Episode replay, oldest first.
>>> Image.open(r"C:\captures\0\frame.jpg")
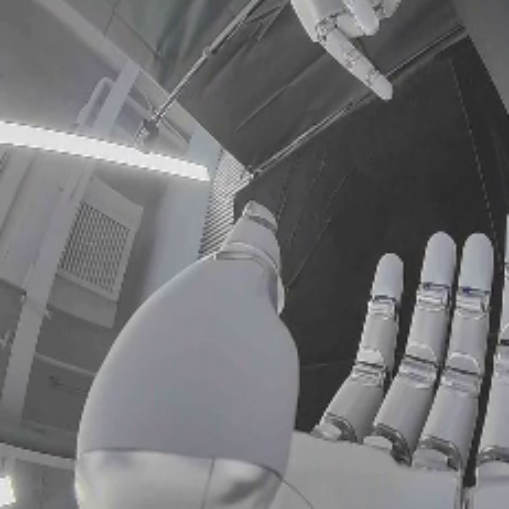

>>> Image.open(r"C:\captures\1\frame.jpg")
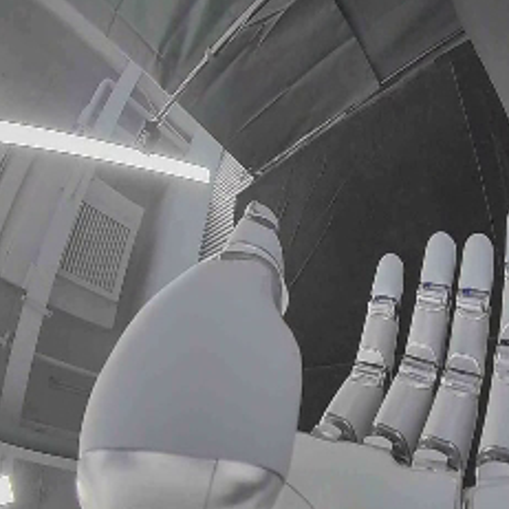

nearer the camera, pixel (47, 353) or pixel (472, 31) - pixel (472, 31)
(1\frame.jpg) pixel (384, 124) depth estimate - 3.0 ft
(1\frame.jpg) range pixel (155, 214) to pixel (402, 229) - 7.1 ft
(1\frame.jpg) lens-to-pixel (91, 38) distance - 7.2 ft
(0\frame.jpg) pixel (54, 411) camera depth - 6.3 ft
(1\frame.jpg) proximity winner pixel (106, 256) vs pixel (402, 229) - pixel (402, 229)
